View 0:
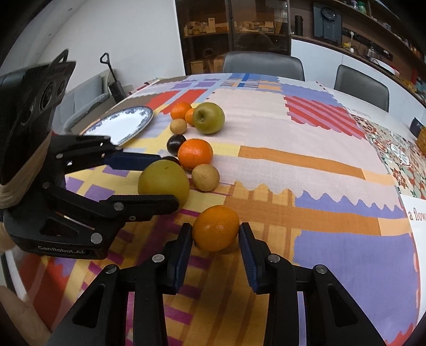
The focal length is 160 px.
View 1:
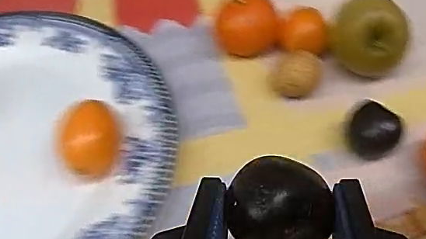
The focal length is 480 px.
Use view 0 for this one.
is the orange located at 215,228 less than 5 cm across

Yep.

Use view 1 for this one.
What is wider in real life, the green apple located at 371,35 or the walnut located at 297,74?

The green apple.

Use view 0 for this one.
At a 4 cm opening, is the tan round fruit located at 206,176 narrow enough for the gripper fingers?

Yep.

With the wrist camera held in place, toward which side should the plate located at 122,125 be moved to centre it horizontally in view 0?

Right.

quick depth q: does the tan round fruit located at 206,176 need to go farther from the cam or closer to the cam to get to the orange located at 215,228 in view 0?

Closer.

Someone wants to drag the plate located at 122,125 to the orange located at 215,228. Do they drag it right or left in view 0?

Right.

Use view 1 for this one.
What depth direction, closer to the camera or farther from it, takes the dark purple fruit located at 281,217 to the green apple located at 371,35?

Farther.

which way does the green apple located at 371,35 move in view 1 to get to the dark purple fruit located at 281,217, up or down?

Down.

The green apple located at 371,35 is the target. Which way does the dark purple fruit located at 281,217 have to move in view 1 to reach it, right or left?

Right.

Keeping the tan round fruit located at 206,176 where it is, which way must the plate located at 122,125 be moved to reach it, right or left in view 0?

Right.

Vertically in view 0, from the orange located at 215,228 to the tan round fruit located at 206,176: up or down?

Up.

